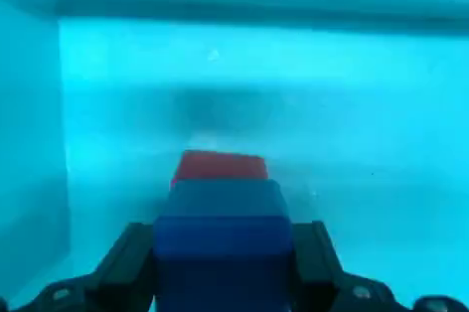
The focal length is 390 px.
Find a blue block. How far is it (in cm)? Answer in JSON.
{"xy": [221, 269], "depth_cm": 12.4}
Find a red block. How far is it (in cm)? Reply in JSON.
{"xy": [221, 166], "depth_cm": 20.6}
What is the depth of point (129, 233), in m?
0.131
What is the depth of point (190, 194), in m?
0.144
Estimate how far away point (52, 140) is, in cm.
21.6
